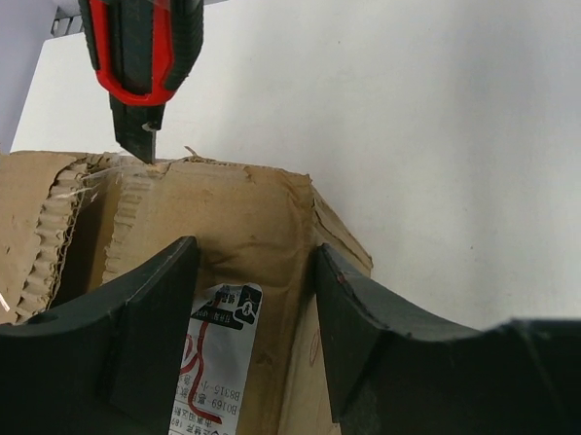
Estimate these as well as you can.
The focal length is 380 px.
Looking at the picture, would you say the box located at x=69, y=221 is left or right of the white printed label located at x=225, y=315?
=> left
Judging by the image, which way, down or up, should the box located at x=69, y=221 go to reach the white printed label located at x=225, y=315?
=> down
